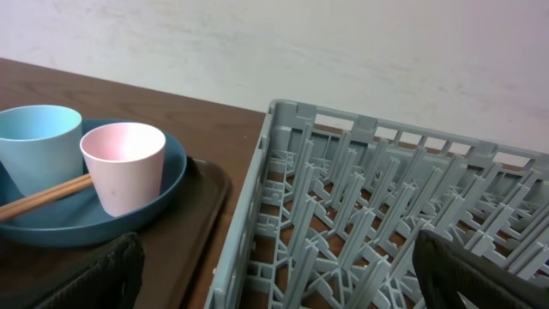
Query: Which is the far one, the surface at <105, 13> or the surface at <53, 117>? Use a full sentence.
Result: Seen from the camera, of the surface at <105, 13> and the surface at <53, 117> the further one is the surface at <105, 13>.
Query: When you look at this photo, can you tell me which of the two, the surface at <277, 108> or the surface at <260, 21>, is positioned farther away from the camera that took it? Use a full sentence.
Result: Of the surface at <277, 108> and the surface at <260, 21>, the one sitting further away is the surface at <260, 21>.
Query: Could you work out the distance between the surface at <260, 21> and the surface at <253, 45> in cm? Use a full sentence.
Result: Measured point to point, the surface at <260, 21> and the surface at <253, 45> are 4.7 cm apart.
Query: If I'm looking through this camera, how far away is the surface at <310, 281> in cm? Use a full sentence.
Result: The surface at <310, 281> appears at a camera distance of 25.8 cm.
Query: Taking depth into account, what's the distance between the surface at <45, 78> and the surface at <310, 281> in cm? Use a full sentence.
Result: The Euclidean distance from the surface at <45, 78> to the surface at <310, 281> measures 67.5 cm.
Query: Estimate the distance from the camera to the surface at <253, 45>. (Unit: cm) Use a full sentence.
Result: The distance between the camera and the surface at <253, 45> comes out to 56.2 cm.
